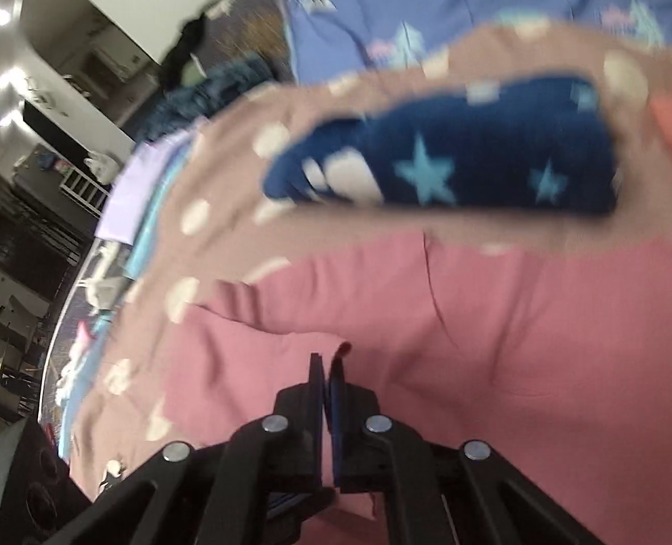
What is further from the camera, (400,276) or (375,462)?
(400,276)

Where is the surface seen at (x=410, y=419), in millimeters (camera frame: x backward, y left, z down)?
(-155, -41, 79)

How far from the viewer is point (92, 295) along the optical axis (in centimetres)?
57.8

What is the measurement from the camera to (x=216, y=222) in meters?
0.493

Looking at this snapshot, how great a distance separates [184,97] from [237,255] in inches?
32.15

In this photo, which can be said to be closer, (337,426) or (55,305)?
(337,426)

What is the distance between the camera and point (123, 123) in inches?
85.74

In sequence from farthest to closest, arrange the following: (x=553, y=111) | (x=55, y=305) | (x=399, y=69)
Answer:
(x=55, y=305) → (x=399, y=69) → (x=553, y=111)

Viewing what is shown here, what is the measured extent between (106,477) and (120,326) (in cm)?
28.3

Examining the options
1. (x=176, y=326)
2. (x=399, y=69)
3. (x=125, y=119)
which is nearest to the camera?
(x=176, y=326)

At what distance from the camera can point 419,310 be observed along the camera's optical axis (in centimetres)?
20.7

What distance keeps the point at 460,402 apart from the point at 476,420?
0.049 feet

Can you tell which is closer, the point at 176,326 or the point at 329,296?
the point at 329,296

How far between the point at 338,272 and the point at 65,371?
66.2cm

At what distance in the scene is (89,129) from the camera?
6.738ft

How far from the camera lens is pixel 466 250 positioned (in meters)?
0.215

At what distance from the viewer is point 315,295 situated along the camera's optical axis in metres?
0.265

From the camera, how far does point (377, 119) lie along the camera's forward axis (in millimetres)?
271

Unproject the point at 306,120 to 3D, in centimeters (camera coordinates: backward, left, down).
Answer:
(-52.1, 5.2, -27.3)

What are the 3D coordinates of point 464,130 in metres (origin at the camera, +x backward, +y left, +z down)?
(-0.201, -0.095, -0.104)

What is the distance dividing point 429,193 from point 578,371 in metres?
0.175

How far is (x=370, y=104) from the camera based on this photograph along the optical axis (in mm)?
483

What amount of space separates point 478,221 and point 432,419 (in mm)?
154
